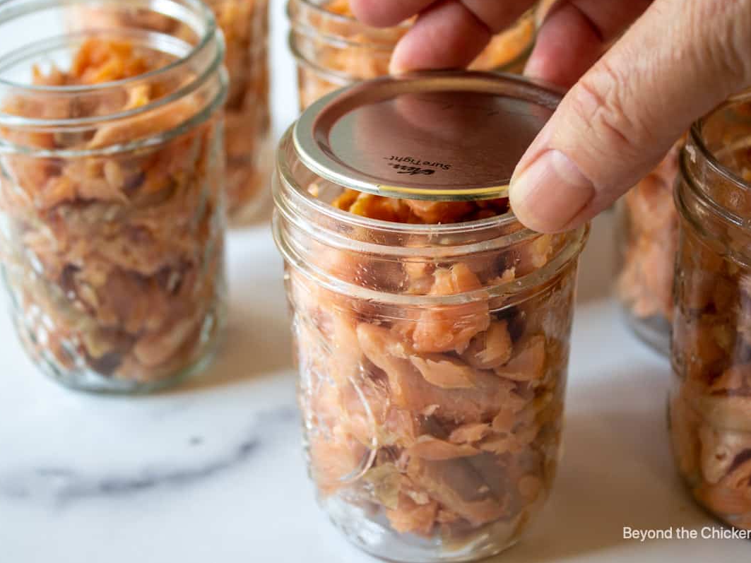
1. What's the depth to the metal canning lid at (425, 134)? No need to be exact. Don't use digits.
Fifteen inches.
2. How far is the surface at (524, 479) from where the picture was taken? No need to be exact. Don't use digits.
Fifteen inches.
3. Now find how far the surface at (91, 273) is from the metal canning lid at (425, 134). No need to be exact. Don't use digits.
Five inches.
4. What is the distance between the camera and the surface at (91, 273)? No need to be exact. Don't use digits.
Seventeen inches.
